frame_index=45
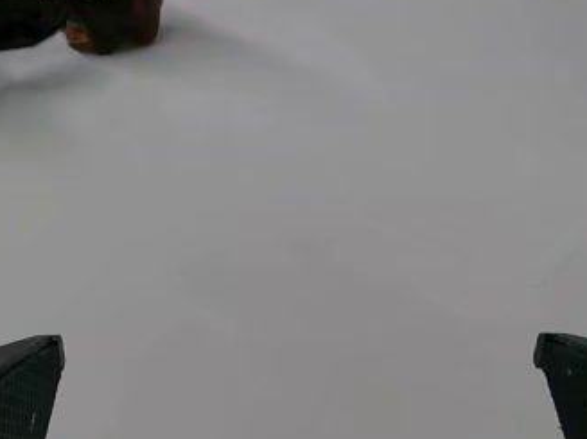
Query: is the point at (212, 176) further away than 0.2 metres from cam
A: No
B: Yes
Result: B: Yes
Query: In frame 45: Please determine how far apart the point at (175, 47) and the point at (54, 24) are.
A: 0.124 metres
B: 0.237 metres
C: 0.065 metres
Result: C: 0.065 metres
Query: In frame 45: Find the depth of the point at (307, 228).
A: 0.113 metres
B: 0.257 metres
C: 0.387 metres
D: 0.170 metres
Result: B: 0.257 metres
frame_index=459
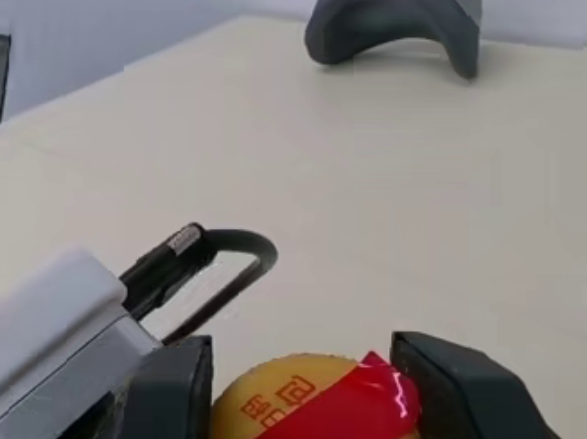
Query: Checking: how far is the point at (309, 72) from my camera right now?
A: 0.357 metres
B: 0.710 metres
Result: B: 0.710 metres
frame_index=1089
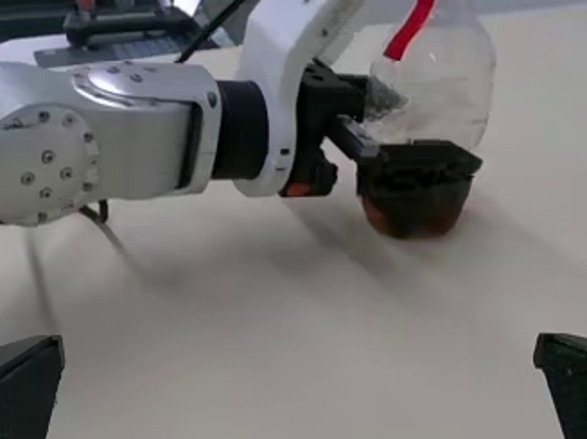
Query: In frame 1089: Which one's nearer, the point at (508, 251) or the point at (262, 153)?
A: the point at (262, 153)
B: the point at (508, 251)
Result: A: the point at (262, 153)
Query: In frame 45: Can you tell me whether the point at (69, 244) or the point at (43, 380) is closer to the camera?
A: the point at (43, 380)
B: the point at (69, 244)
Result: A: the point at (43, 380)
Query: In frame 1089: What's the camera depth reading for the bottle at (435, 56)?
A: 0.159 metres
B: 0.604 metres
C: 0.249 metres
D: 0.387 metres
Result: D: 0.387 metres
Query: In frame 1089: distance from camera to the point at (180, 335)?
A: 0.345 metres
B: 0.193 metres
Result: A: 0.345 metres
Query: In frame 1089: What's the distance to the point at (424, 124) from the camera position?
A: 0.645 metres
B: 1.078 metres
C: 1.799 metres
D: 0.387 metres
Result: D: 0.387 metres
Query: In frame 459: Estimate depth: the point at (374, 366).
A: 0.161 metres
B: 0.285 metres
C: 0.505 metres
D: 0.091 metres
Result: D: 0.091 metres
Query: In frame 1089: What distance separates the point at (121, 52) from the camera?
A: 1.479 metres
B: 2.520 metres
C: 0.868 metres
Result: C: 0.868 metres
